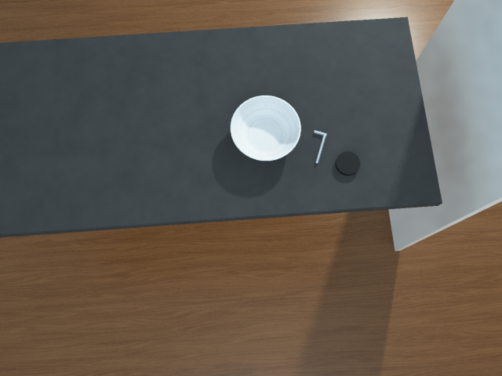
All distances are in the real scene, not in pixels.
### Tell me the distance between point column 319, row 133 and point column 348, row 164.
103 mm.

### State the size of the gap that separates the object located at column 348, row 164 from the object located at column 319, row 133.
38 mm.

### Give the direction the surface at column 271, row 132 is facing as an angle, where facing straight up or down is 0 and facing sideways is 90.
0°.

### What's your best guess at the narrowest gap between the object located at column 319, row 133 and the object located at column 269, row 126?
49 mm.

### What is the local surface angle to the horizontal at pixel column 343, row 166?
1°.

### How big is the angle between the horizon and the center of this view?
74°.

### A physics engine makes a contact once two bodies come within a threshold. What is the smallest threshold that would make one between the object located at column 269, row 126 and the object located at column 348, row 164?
105 mm.

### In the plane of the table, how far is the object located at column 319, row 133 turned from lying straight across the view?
73°.

